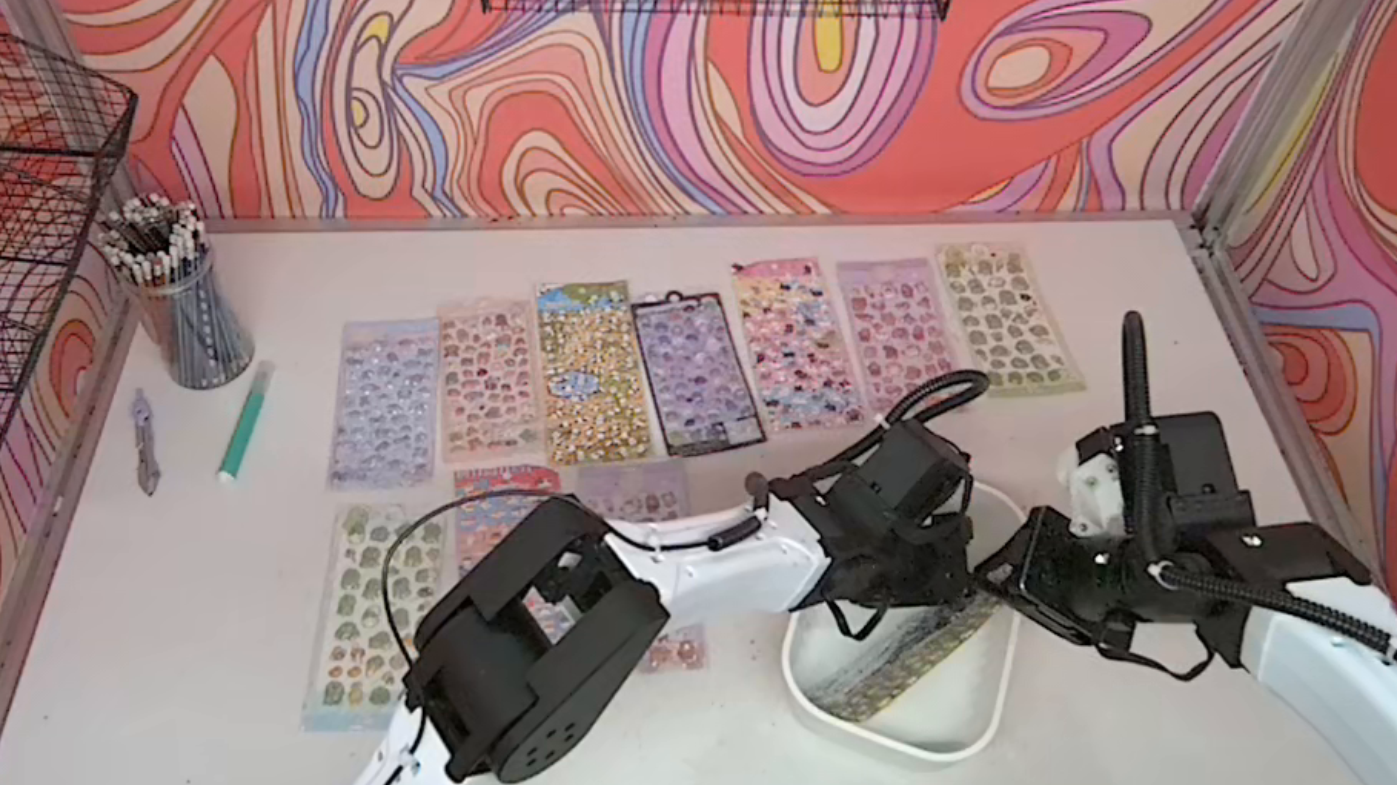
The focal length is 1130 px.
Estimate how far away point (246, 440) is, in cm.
104.7
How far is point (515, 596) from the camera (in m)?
0.592
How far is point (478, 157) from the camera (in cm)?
120.1
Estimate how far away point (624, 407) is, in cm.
107.1
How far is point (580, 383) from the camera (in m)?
1.091
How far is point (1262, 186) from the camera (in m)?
1.190
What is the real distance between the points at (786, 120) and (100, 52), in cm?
68.0
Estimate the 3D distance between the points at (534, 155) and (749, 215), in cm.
25.2
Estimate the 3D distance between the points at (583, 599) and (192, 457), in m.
0.569
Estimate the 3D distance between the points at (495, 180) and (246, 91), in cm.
26.7
